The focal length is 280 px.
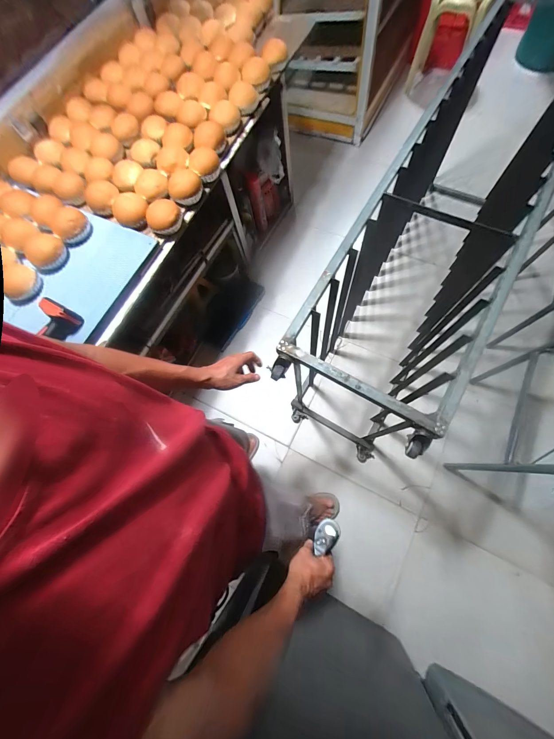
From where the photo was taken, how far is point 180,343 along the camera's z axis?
132.4cm

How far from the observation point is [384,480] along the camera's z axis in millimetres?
1204

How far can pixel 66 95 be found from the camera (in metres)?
1.027

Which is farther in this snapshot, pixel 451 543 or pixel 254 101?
pixel 451 543

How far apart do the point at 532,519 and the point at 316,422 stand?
0.891 metres

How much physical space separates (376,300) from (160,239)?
107.6 cm

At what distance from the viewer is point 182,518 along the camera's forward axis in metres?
0.243

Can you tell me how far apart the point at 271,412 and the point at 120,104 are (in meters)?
1.287

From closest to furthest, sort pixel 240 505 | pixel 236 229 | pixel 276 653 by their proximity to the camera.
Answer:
pixel 276 653 → pixel 240 505 → pixel 236 229

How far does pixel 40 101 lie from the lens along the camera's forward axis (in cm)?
95.7

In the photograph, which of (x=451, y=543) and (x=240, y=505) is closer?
(x=240, y=505)

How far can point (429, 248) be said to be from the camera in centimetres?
151.1

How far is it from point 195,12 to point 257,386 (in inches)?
64.38

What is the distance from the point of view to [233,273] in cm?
149.6

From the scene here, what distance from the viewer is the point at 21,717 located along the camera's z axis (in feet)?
0.361

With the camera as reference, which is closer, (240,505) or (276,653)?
(276,653)

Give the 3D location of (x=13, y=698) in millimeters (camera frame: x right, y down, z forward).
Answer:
(-104, 130, 112)

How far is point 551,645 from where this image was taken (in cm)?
99.3

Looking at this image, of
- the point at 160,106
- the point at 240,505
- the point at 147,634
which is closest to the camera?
the point at 147,634

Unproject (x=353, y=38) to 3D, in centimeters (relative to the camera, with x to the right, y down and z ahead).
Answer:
(37.3, -160.5, 137.6)

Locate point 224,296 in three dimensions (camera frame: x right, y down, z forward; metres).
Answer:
(-0.270, -0.370, 1.447)

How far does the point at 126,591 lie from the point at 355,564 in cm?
122.3

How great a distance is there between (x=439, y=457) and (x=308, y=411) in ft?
1.917
